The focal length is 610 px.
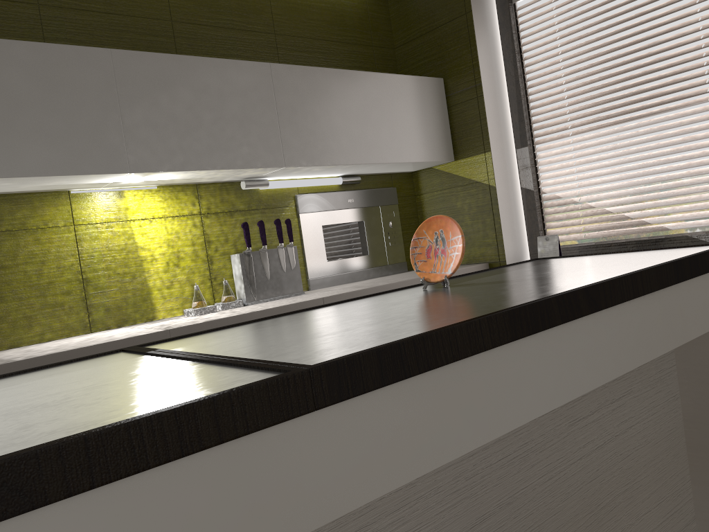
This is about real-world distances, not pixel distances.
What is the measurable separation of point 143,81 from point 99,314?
89 centimetres

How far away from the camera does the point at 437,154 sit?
3124 millimetres

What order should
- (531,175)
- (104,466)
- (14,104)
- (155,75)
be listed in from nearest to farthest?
(104,466) < (14,104) < (155,75) < (531,175)

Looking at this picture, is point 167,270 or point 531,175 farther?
point 531,175

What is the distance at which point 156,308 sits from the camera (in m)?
2.50

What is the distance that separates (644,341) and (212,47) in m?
2.20

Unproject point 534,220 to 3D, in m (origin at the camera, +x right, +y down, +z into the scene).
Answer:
(0.90, -0.23, 3.08)

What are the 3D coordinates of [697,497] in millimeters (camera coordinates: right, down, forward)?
(1032, 697, 1847)

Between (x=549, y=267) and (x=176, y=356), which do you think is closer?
(x=176, y=356)

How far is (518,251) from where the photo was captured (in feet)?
10.3

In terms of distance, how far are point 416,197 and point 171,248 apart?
58.1 inches

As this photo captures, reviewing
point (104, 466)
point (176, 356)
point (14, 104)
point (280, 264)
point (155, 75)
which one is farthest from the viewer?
point (280, 264)

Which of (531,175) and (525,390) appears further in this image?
(531,175)

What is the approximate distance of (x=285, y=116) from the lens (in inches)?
100

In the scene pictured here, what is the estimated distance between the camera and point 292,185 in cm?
291

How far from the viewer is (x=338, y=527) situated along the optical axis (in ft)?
3.36

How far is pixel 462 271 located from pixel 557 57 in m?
9.60

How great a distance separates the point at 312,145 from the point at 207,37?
69 centimetres

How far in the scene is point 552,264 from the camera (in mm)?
1880

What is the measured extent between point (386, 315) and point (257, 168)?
141 centimetres

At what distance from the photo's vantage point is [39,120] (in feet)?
6.41

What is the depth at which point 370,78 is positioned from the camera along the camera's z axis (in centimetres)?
286

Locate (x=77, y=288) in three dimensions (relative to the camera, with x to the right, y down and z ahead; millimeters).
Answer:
(-1042, 85, 2307)
